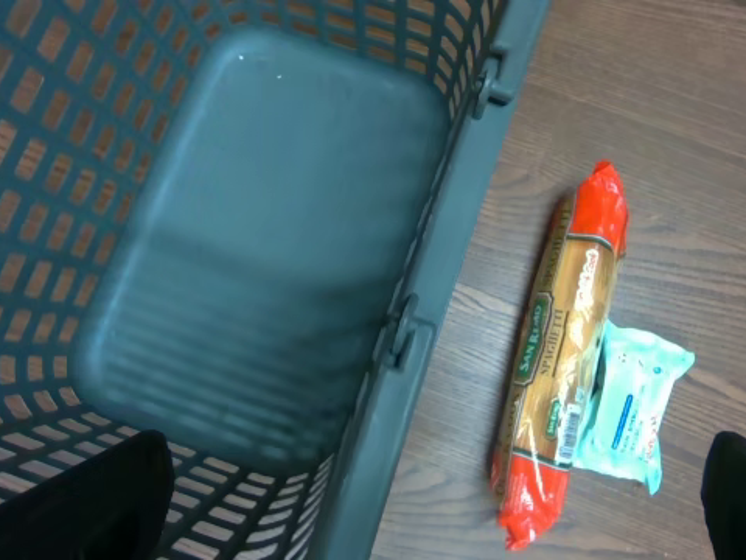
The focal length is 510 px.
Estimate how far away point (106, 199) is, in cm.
38.1
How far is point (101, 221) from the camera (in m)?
0.383
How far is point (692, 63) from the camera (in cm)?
50.4
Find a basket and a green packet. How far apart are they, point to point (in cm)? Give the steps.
Basket: pixel (215, 161), depth ≈ 44.1 cm
Green packet: pixel (642, 363), depth ≈ 42.4 cm
Gap across the image ≈ 40.7 cm
Depth gap = 44.1 - 42.4 = 1.7 cm
Total distance = sqrt(gap across the image^2 + depth gap^2) = sqrt(40.7^2 + 1.7^2) = 40.7 cm
